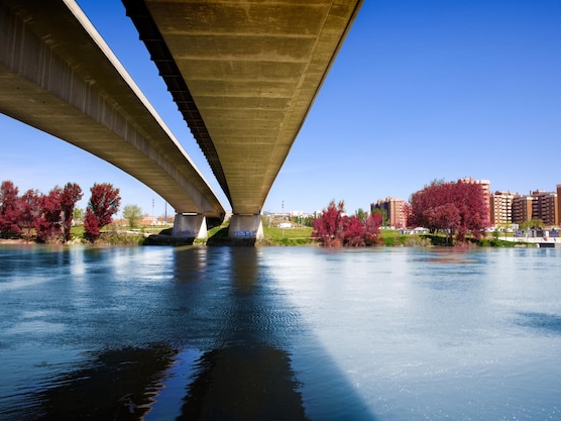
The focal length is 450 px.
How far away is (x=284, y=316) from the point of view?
13.0m

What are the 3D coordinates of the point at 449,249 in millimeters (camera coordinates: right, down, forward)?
(24521, 5712, 65395)

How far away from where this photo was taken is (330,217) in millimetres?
76567

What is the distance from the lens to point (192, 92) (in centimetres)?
1823

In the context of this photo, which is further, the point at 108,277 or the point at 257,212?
the point at 257,212

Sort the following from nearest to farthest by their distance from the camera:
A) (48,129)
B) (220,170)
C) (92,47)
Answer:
(92,47)
(48,129)
(220,170)

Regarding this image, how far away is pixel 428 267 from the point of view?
3241 cm

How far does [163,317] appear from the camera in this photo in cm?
1269

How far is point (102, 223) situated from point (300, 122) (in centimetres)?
5978

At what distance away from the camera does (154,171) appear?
129 ft

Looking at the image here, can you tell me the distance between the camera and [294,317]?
508 inches

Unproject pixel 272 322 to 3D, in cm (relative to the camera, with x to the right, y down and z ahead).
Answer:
(-21, 303, 1208)

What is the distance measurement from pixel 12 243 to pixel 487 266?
71.0 meters

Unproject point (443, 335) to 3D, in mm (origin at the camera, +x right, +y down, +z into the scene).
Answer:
(3898, 2995, 10778)

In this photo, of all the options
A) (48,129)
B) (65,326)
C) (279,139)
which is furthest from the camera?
(279,139)

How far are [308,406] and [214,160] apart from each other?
35827 millimetres

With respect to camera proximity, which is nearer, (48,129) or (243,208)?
(48,129)

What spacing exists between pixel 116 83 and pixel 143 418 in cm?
1718

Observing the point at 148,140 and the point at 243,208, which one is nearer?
the point at 148,140

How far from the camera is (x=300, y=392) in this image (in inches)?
264

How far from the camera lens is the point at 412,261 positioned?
37.5 m

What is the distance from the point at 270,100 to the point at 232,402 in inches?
599

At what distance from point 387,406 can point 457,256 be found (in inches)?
1710
